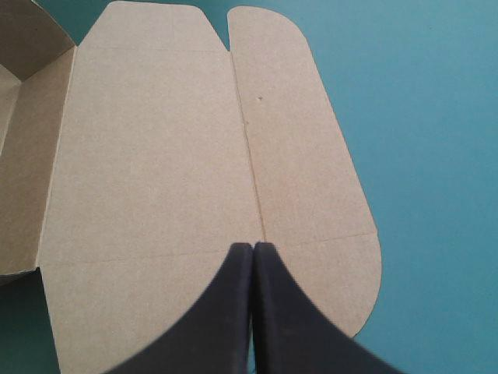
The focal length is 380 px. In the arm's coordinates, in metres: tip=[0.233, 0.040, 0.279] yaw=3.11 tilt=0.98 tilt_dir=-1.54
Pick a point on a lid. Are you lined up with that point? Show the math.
Lid: at (156, 140)
Going straight down, the gripper lands at: (271, 370)
Offset right in the image ≈ -0.113 m
Offset up in the image ≈ 0.205 m
Image right, in the arm's axes = (cos(yaw), sin(yaw)) = (cos(3.11), sin(3.11)) = (-1.000, 0.032)
Image up, in the arm's axes = (-sin(yaw), cos(yaw)) = (-0.032, -1.000)
Move = offset right · image right + offset up · image up = -0.113 · (-1.000, 0.032) + 0.205 · (-0.032, -1.000) = (0.106, -0.209) m
New position = tip + move = (0.233, 0.040) + (0.106, -0.209) = (0.339, -0.169) m
Length of the move = √(0.106² + (-0.209)²) = 0.234 m
Lined up (within 0.02 m)? 0.234 ≥ 0.02, so no
